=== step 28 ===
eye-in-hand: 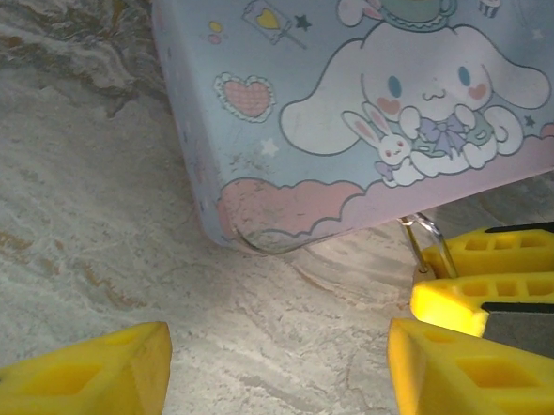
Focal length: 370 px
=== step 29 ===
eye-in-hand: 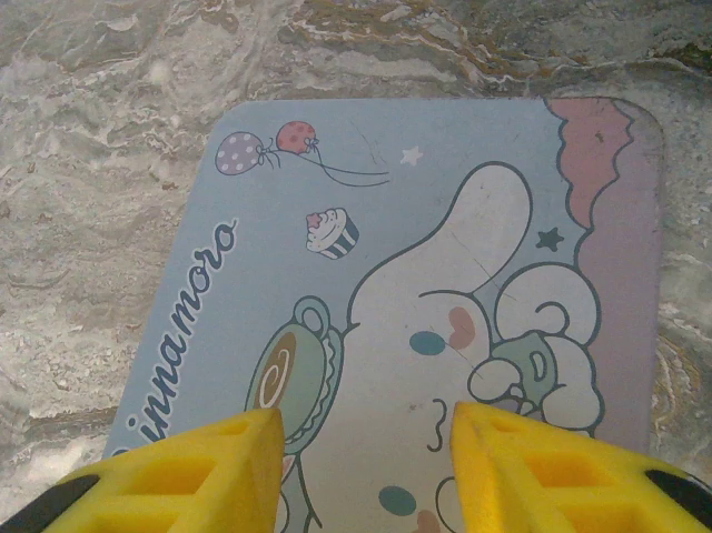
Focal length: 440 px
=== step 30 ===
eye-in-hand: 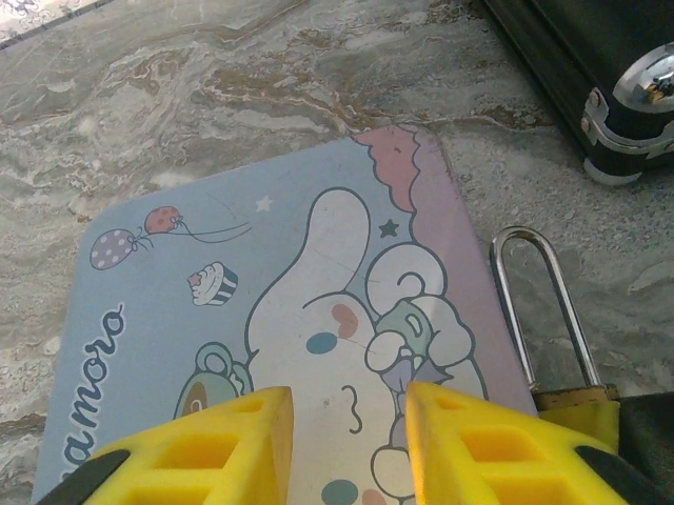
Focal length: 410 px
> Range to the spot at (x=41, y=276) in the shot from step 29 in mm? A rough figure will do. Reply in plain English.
Somewhere near 260 millimeters.
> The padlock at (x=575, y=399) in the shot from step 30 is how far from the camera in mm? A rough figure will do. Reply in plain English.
About 108 millimeters from the camera.
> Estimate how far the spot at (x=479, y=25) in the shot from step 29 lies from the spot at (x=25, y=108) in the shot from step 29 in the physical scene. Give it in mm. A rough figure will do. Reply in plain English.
Roughly 326 millimeters in a straight line.
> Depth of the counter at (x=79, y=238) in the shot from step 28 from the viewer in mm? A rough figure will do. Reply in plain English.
It's 161 millimeters away.
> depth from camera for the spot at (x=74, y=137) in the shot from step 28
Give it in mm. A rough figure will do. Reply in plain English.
That's 165 millimeters.
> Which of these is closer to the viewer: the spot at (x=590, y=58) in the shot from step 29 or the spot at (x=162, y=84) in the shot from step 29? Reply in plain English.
The spot at (x=590, y=58) in the shot from step 29 is in front.
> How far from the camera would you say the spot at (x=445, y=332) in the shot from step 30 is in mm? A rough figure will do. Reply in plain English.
It's about 102 millimeters away.
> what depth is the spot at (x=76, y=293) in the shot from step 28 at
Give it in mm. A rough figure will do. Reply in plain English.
Roughly 158 millimeters from the viewpoint.
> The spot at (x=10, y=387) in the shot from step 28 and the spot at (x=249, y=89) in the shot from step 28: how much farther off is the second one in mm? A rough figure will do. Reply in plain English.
The spot at (x=249, y=89) in the shot from step 28 is 55 millimeters farther back.
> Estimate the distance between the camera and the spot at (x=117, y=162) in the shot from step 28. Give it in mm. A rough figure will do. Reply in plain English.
Somewhere near 170 millimeters.
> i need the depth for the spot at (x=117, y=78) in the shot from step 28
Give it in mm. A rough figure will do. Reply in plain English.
About 174 millimeters.
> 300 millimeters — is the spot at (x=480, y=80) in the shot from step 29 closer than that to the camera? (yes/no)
yes
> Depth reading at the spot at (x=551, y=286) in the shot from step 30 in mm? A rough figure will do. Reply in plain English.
About 171 millimeters.
